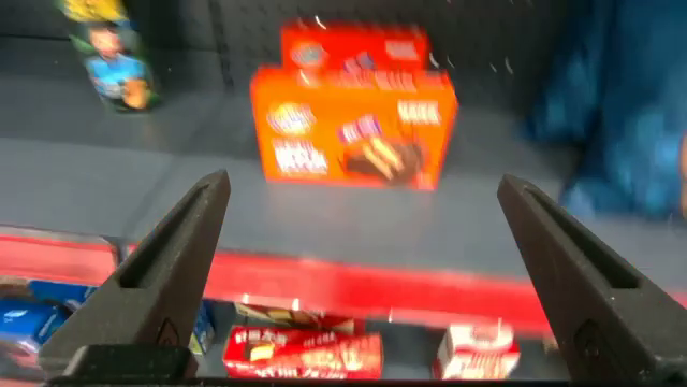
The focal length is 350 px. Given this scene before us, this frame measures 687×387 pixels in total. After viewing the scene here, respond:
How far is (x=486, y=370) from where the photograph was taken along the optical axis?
553 millimetres

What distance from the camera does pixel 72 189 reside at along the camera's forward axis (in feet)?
1.154

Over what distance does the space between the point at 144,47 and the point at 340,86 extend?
296 mm

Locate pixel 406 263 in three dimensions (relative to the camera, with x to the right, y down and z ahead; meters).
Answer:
(0.053, 0.059, 0.288)

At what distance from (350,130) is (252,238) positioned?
13.0 cm

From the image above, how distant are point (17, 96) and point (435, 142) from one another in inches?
23.65

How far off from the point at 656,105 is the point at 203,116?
19.05 inches

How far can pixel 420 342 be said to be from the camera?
2.194 ft

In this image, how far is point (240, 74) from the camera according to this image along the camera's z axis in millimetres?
516

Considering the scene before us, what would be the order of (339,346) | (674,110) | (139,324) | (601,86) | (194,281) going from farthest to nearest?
(339,346), (601,86), (674,110), (194,281), (139,324)

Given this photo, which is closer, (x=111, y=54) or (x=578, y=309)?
(x=578, y=309)

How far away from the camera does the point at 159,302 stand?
0.239 feet

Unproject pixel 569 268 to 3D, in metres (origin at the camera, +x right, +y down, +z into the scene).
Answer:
(0.055, 0.018, 0.084)

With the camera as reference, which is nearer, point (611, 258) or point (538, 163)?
point (611, 258)

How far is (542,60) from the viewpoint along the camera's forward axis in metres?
0.481

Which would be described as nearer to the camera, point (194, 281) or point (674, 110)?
point (194, 281)

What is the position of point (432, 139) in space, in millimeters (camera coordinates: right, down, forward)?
(83, -49, 324)

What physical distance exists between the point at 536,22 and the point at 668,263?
0.323m

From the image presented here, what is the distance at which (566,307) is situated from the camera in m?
0.086

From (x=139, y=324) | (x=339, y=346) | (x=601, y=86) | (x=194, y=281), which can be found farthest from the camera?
(x=339, y=346)

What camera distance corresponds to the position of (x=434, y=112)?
0.306 metres

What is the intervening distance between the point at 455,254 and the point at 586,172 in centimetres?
18.0

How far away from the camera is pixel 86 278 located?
314mm
